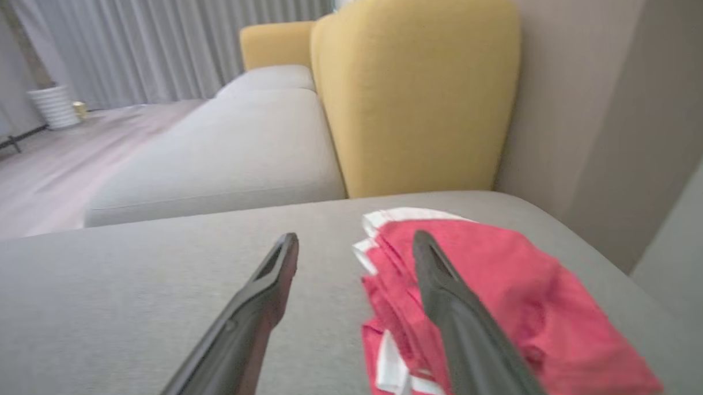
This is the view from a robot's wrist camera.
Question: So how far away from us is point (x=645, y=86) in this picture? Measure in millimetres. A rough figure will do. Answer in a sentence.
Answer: The depth is 369 millimeters.

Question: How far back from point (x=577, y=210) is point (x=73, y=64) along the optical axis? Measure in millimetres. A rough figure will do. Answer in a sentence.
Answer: I'd say 2656 millimeters.

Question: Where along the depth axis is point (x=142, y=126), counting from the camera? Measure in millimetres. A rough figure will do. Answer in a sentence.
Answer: I'd estimate 2504 millimeters.

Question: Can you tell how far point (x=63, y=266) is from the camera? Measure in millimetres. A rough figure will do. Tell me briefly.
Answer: Depth: 336 millimeters.

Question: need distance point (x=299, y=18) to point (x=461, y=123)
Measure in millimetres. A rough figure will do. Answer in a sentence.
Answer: It comes to 3438 millimeters.

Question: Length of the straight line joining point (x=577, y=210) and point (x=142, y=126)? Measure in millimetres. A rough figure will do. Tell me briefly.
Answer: Looks like 3083 millimeters.

